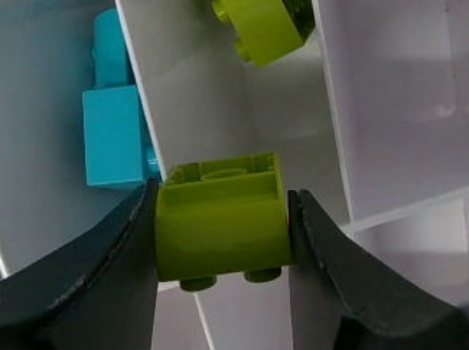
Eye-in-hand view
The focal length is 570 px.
1. Rotate this picture by 180°. Which side is the yellow-green lego at 220,209 on relative to the blue lego at 121,162, left or right?
left
2. If someone meant to list the yellow-green lego at 220,209 and the blue lego at 121,162 from left to right but mistakenly went right to left, which would they name first, the blue lego at 121,162 or the yellow-green lego at 220,209?
the yellow-green lego
